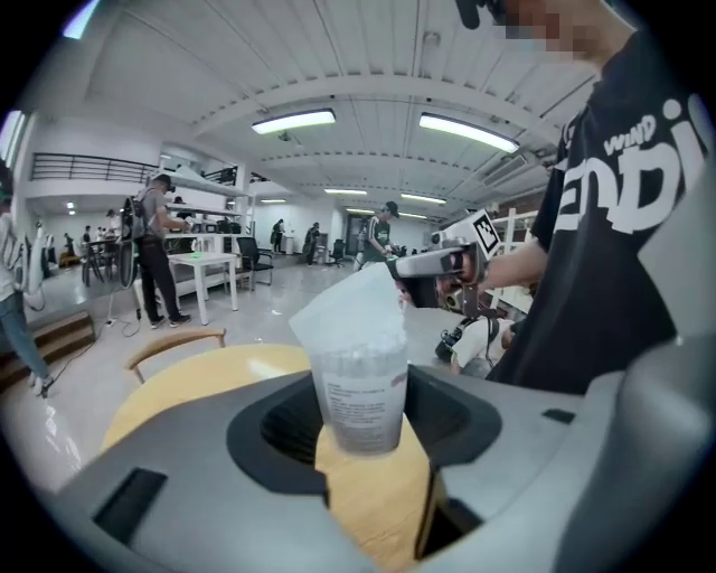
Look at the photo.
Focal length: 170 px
**Question:** Order the surface at <426, 206> and the cotton swab container by distance to the camera: which is closest?
**Answer:** The cotton swab container.

